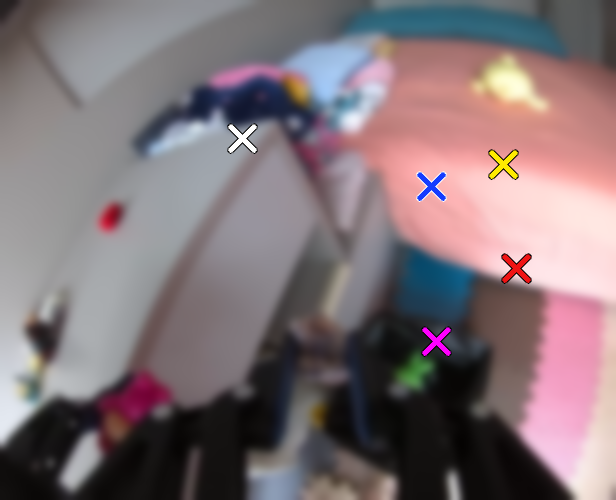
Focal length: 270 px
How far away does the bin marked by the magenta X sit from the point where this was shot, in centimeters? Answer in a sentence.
The distance from the camera to the bin marked by the magenta X is 57.9 cm.

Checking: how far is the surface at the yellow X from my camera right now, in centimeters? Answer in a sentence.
The surface at the yellow X appears at a camera distance of 48.6 cm.

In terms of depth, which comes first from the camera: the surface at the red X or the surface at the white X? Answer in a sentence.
In this photo, of the surface at the red X and the surface at the white X, the one closer to the camera is the surface at the white X.

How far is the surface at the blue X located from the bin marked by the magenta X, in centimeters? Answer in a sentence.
The direct distance between the surface at the blue X and the bin marked by the magenta X works out to 38.6 cm.

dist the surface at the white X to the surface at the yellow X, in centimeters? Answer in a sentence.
Going straight from the surface at the white X to the surface at the yellow X covers 56.3 cm.

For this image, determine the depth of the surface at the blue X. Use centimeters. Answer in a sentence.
The surface at the blue X appears at a camera distance of 60.8 cm.

